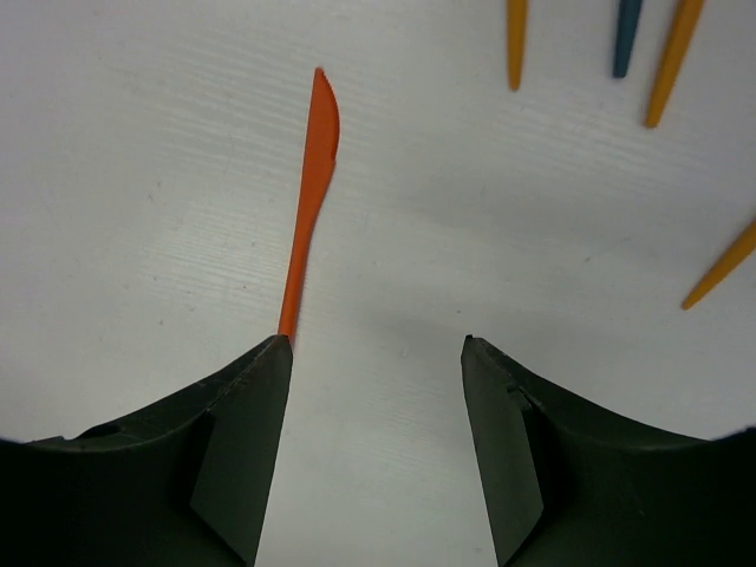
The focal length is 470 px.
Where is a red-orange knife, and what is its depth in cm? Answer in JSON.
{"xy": [310, 201], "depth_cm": 21.0}
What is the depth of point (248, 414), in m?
0.103
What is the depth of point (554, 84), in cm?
18.2
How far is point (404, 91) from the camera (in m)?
0.189
